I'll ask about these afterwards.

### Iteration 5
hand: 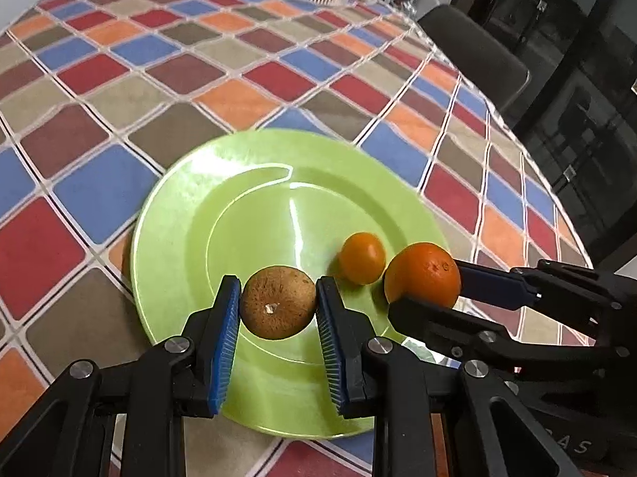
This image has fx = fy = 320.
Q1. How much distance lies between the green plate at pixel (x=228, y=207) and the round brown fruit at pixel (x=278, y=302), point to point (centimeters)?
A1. 12.2 centimetres

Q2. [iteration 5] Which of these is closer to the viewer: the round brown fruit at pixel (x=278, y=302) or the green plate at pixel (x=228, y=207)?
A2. the round brown fruit


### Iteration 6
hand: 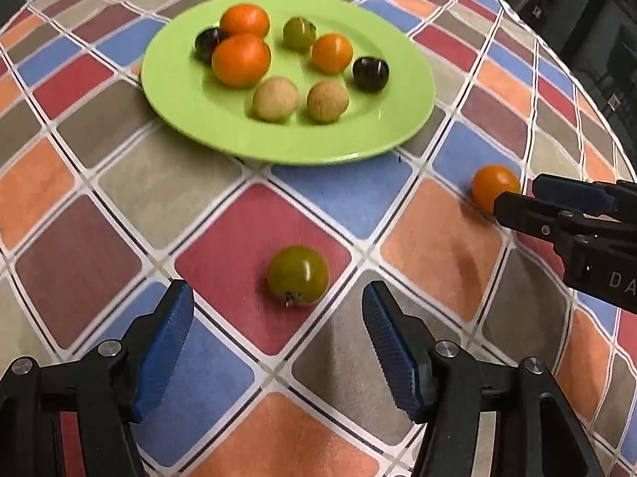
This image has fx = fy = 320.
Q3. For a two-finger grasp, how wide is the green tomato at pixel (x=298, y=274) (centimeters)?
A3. 2.7 centimetres

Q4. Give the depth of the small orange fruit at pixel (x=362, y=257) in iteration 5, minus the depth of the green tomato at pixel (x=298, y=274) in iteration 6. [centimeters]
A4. 5.7 centimetres

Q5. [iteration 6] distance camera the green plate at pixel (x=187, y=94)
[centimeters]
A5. 19.8 centimetres

